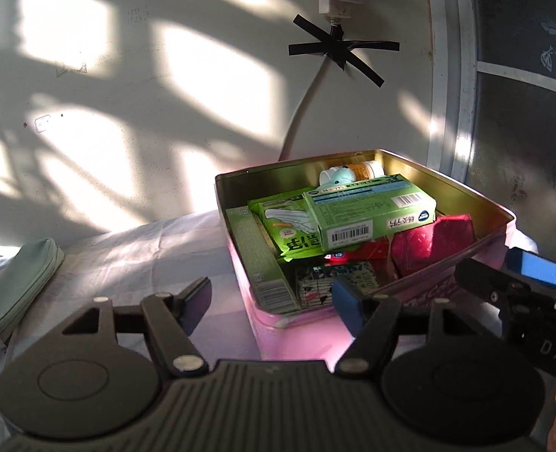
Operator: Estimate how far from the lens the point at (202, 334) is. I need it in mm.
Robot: approx. 243mm
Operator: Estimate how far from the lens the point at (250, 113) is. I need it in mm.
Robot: approx. 426mm
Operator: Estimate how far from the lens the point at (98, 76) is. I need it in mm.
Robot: approx. 315mm
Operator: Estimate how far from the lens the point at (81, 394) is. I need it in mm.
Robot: approx. 41mm
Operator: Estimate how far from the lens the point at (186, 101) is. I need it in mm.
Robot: approx. 385mm
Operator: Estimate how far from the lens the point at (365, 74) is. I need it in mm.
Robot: approx. 447mm
